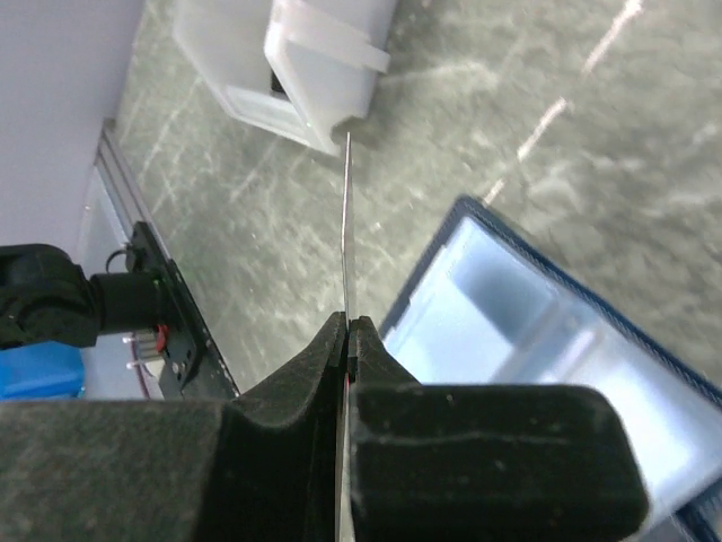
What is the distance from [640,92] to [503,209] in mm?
71

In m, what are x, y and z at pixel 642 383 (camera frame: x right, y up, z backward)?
(0.107, -0.045, -0.173)

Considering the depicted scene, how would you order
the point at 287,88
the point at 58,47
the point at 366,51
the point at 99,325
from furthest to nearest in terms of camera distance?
the point at 58,47 > the point at 99,325 > the point at 366,51 > the point at 287,88

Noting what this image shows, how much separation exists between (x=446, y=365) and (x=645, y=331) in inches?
3.52

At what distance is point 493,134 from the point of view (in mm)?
214

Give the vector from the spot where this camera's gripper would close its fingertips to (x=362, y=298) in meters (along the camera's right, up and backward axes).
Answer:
(-0.001, -0.002, -0.128)

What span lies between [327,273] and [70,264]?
0.268m

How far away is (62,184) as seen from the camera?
2.070 ft

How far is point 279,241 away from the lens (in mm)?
336

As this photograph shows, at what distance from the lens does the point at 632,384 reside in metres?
0.175

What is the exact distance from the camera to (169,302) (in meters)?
0.450

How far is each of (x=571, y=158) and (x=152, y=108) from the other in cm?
46.9

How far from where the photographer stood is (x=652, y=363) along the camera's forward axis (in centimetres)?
17.0

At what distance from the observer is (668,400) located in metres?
0.167

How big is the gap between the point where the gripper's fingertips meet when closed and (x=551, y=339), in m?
0.097

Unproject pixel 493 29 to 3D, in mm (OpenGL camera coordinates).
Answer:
(60, 115, -213)

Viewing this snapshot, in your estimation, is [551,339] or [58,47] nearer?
[551,339]

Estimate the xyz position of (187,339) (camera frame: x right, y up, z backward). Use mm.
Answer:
(-175, -69, -425)

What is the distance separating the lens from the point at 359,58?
24.0 cm

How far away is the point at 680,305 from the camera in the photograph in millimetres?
164

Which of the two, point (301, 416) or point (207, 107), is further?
point (207, 107)

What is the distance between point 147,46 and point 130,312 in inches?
12.05

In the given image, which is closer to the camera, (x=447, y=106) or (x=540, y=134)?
(x=540, y=134)

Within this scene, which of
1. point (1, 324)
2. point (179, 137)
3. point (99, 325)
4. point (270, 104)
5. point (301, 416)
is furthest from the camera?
point (179, 137)

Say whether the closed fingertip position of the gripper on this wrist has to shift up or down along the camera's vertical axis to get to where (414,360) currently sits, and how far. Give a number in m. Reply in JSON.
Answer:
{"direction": "down", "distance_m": 0.033}

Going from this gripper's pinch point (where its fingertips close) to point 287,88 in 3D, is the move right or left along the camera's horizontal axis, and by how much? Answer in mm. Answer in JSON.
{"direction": "left", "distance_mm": 38}

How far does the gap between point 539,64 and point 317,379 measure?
180mm
